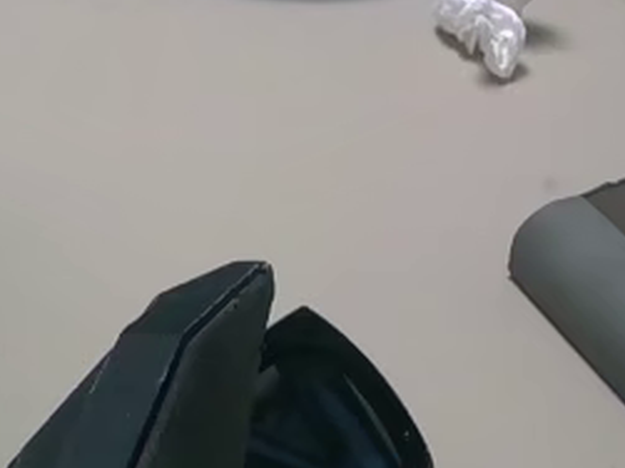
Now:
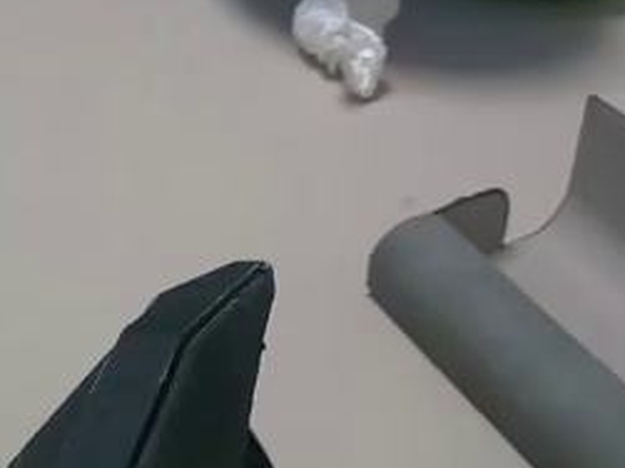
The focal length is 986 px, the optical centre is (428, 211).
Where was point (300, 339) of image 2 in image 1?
[442, 317]
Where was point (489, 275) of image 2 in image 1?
out of view
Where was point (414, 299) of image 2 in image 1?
[558, 284]
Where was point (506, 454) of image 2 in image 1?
out of view
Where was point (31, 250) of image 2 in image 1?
[182, 215]
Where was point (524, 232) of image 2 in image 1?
out of view
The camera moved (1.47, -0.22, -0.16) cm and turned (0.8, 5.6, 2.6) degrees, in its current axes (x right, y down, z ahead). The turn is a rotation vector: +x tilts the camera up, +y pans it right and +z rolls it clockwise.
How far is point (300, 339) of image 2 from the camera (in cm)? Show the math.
In image 1: (442, 317)
Lens distortion: small
Without the rotation = (442, 317) rotated by (-0.8, -5.6, -2.6) degrees = (351, 333)
Parallax in x = 351 - 300 = 51 px
Pixels from centre = 351 - 428 = -77 px
Depth = (focal length × move right - pixels from centre × move ahead) / parallax = (986 × 1.47 - (-77) × (-0.16)) / 51 = (1449.42 - 12.32) / 51 = 1437.1 / 51 = 28.2 cm
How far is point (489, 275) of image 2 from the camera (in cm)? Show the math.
In image 1: out of view, so can't triangulate
Depth ≈ 27.6 cm
